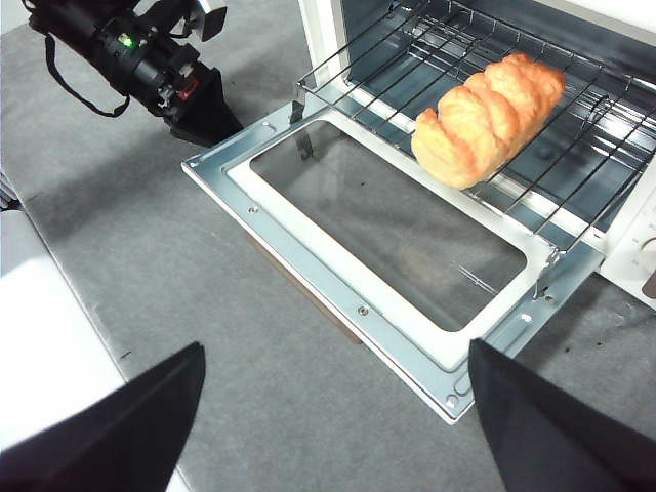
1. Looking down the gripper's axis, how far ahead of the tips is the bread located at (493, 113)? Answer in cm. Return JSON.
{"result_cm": 19.7}
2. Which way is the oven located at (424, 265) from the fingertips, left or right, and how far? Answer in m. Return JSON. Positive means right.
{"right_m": 0.071}
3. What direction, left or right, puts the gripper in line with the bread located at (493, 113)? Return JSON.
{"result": "right"}
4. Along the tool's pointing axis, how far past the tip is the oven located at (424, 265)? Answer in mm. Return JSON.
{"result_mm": 238}
